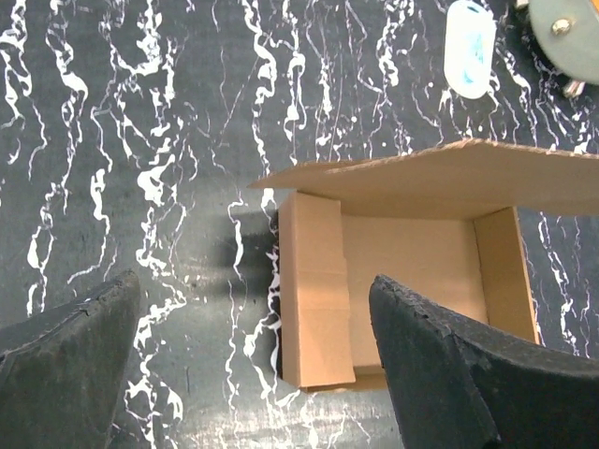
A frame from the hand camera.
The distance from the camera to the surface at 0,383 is six centimetres.
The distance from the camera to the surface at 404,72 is fifty-six centimetres.
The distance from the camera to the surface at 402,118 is fifty-four centimetres.
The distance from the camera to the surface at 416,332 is eleven centimetres.
